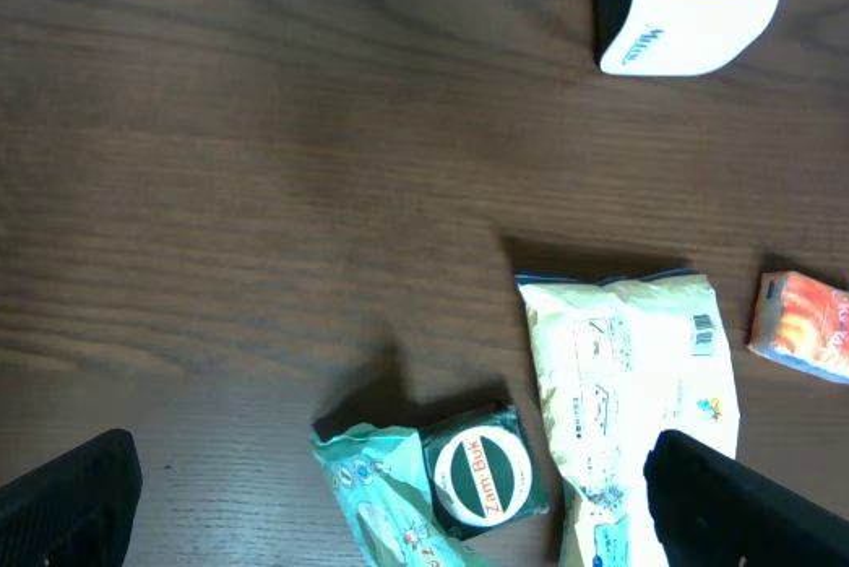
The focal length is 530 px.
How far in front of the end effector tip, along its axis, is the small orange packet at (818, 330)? 197 mm ahead.
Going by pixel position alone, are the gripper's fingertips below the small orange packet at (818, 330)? Yes.
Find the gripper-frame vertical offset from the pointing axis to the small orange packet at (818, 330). It's 96 mm down.
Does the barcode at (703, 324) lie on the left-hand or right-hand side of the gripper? Looks like right.
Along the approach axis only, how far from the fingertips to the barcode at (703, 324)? Approximately 182 mm.
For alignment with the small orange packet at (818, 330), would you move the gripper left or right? Hmm, right.
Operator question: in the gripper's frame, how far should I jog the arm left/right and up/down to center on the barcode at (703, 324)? Move the gripper 177 mm right and 82 mm down.
